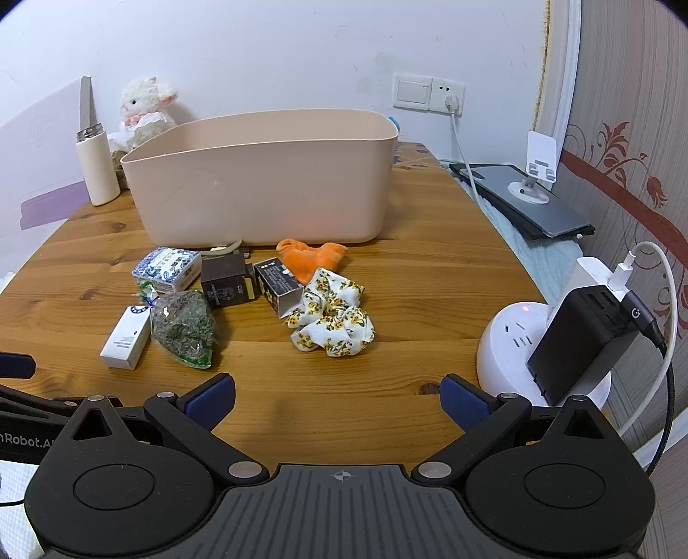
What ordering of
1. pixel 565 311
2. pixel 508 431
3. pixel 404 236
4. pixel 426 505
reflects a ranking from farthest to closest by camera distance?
pixel 404 236
pixel 565 311
pixel 508 431
pixel 426 505

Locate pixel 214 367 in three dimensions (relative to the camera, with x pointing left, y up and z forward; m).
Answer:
(0.096, -0.049, 0.223)

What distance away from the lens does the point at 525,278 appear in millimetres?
313

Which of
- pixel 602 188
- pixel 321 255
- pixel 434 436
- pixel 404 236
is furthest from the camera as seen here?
pixel 602 188

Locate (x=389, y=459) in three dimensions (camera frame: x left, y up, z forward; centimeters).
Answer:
(-2.8, -9.5, 17.6)

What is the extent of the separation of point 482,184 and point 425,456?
61.4 centimetres

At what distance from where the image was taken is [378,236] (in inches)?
14.28

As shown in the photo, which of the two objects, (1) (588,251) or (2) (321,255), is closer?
(2) (321,255)

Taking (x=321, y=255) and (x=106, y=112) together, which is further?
(x=106, y=112)

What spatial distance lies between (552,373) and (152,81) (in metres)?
0.84

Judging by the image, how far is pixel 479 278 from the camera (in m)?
0.31

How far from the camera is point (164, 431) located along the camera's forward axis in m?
0.07

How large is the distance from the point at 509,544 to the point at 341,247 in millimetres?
280

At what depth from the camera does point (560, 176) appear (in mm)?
680

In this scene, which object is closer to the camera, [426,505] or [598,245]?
[426,505]

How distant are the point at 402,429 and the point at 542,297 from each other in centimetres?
21.6

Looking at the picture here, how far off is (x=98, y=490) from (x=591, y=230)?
799mm

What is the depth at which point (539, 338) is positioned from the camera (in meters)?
0.21

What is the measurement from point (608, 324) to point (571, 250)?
54.7cm

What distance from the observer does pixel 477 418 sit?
100mm

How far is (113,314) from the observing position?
0.26 m

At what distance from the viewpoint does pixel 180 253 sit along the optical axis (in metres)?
0.29

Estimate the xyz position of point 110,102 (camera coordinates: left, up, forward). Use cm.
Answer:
(61.5, 52.9, 55.1)
